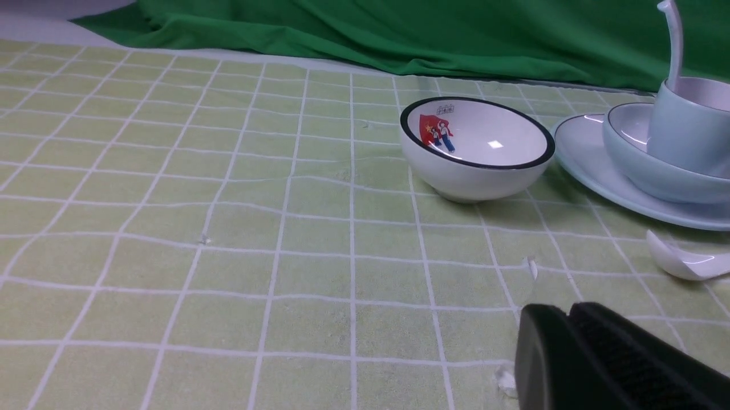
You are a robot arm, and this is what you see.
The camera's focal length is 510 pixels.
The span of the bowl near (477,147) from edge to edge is 107 millimetres.
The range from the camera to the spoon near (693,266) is 345 millimetres.
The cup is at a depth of 381 millimetres.
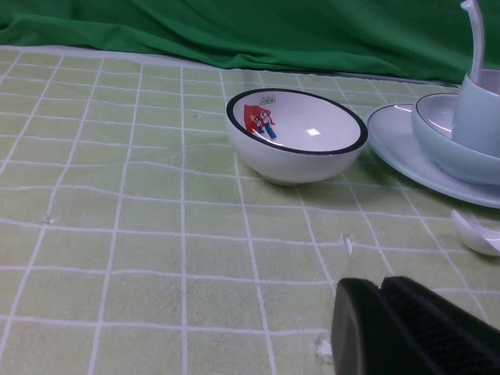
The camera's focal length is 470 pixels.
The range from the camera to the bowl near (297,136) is 418 millimetres.
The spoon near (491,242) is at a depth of 345 millimetres.
